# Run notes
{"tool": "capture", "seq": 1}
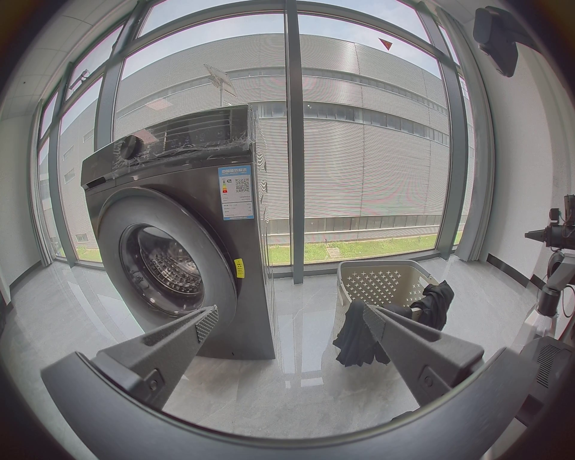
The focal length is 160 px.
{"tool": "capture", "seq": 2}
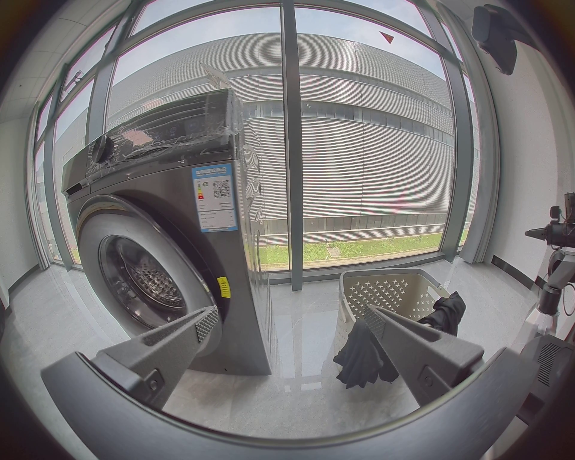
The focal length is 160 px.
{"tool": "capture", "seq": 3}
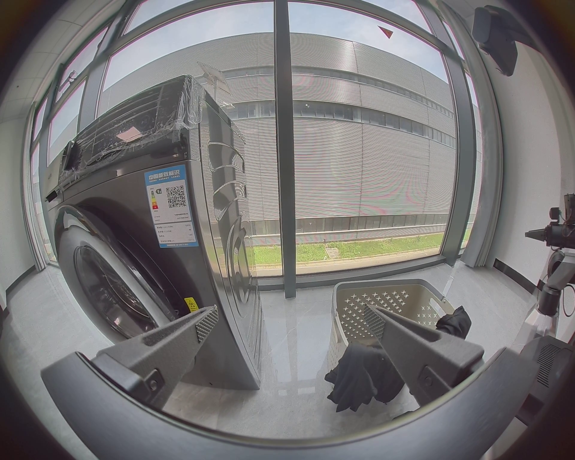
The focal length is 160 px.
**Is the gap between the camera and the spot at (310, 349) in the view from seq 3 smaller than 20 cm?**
no

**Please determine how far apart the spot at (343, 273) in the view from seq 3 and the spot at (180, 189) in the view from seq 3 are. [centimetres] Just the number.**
107.4

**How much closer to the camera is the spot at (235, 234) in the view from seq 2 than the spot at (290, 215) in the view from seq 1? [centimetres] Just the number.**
68.5

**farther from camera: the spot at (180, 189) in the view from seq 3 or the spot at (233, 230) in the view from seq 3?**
spot at (233, 230) in the view from seq 3

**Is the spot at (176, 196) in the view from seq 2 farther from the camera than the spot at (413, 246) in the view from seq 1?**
no

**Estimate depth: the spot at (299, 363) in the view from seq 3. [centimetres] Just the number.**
50.8

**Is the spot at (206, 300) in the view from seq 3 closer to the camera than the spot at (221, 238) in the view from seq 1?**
yes

